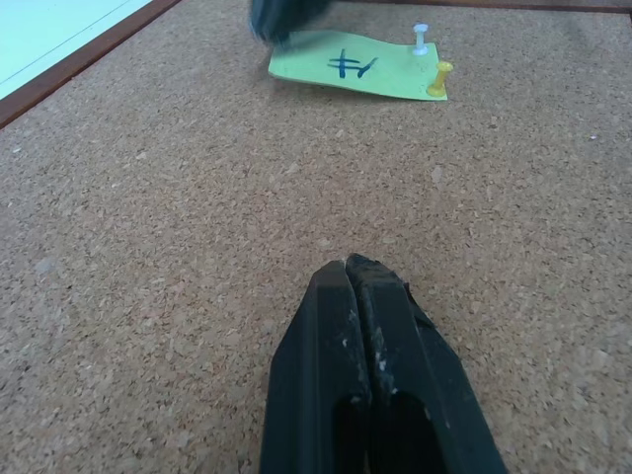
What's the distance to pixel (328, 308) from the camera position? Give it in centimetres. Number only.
7.4
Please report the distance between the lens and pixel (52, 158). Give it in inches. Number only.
6.0
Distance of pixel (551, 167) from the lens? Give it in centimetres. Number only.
12.7
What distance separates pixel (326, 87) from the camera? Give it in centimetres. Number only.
16.9
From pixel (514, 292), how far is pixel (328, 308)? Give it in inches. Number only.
2.2
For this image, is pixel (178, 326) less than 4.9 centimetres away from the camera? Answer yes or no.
No.
